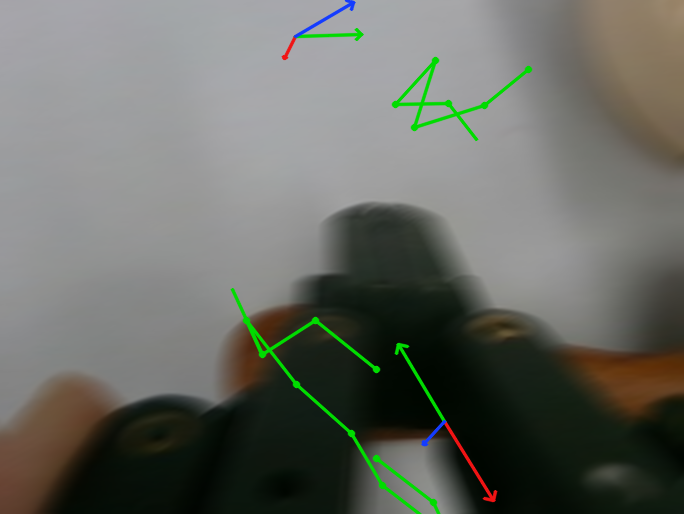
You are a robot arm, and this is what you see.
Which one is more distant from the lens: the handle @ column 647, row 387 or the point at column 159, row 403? The handle @ column 647, row 387
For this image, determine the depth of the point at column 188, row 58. About 14.5 cm
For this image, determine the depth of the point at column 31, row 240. About 13.3 cm
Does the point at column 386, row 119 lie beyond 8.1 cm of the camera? Yes
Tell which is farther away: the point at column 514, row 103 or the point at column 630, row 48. The point at column 514, row 103
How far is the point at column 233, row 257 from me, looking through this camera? About 13.7 cm
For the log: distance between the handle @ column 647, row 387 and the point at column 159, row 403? About 8.7 cm
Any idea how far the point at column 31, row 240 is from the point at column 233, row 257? About 5.2 cm
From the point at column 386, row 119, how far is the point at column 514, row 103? About 3.9 cm
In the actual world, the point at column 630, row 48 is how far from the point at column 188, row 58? About 11.8 cm
